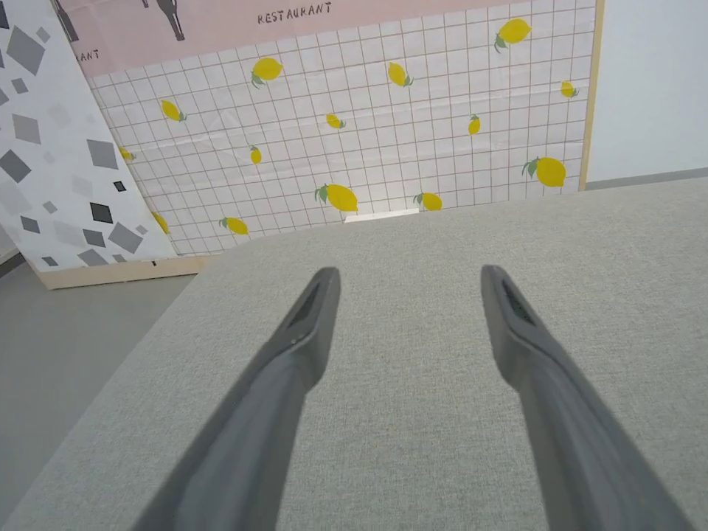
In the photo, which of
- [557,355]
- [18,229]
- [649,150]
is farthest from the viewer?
[18,229]

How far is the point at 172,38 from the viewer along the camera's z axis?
87.0 cm

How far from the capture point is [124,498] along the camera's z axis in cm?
26.2

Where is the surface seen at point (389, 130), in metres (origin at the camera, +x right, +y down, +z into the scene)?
(0.094, -0.356, 0.929)

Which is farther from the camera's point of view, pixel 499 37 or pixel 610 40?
pixel 610 40

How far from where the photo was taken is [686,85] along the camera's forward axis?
895mm

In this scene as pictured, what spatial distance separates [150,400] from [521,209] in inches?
18.15

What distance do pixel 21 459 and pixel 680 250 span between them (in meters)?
1.23

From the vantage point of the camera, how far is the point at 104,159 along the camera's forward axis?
106.8 cm

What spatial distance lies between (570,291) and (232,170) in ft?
3.15

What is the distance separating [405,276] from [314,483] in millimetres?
205

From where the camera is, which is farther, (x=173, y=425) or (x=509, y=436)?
(x=173, y=425)

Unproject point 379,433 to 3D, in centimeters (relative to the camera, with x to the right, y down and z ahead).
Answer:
(1.8, 11.4, 24.6)

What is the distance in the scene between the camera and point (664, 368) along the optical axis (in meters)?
0.22

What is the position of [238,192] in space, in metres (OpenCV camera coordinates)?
(-0.333, -0.216, 1.081)

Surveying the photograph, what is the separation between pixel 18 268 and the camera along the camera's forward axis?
1.71 m

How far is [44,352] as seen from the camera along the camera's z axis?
1130 millimetres

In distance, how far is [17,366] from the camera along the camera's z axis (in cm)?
110.7

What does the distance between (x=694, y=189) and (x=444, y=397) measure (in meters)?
0.46

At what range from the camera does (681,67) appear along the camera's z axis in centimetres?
87.3

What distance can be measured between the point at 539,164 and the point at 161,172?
1.06m

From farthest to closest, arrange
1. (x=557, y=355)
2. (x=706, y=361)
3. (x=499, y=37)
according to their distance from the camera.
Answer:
(x=499, y=37) → (x=706, y=361) → (x=557, y=355)

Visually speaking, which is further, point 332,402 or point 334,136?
point 334,136
